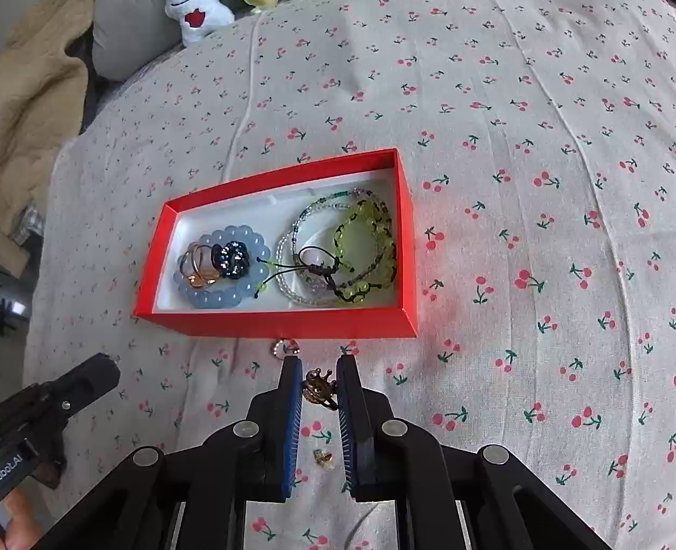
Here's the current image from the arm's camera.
Q1. Say the depth of pixel (527, 318). Reply in plain English.
A1. Somewhere near 16.1 cm.

Q2. Is pixel (496, 295) at less than 10 cm from the camera? Return a boolean.
A2. false

Q3. Say whether pixel (143, 355) is located less than 10 cm from the camera that shot this. Return a boolean.
A3. false

